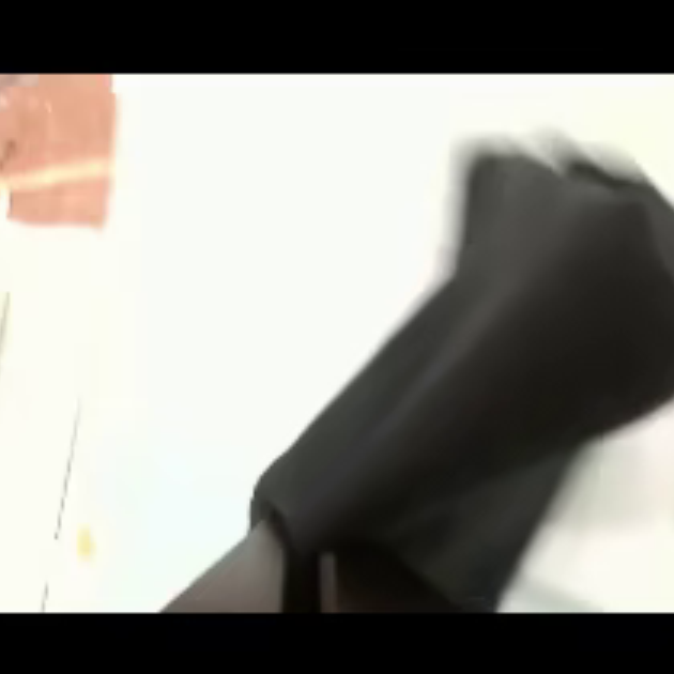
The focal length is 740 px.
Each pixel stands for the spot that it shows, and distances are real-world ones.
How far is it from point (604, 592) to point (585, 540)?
0.080 ft

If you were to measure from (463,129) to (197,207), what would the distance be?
0.26m

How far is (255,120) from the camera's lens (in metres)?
0.56

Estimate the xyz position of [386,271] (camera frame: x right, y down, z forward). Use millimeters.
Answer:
(31, -41, 463)

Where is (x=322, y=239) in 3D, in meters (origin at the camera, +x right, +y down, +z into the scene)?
(-0.010, -0.066, 0.505)

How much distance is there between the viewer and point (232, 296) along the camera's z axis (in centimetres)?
57.4

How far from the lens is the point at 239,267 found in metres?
0.57

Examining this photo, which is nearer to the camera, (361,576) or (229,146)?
(361,576)

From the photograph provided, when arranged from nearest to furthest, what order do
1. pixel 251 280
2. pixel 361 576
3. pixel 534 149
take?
pixel 361 576 < pixel 534 149 < pixel 251 280

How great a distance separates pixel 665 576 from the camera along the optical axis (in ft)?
1.08

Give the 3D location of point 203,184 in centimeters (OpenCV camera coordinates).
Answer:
(-11.0, -12.5, 60.9)

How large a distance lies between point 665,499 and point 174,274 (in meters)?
0.43

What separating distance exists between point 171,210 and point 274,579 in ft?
1.77

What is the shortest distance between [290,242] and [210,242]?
98 millimetres

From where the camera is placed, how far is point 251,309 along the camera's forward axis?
21.88 inches

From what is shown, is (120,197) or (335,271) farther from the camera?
(120,197)

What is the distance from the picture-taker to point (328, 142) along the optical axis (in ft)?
1.66

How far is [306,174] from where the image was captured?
1.706 ft

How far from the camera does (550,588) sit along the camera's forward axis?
36.2cm

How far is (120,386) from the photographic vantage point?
2.260ft

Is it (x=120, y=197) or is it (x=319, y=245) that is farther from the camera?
(x=120, y=197)

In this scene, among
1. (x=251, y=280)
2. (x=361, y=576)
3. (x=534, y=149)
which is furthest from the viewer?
(x=251, y=280)

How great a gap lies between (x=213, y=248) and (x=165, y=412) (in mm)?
149
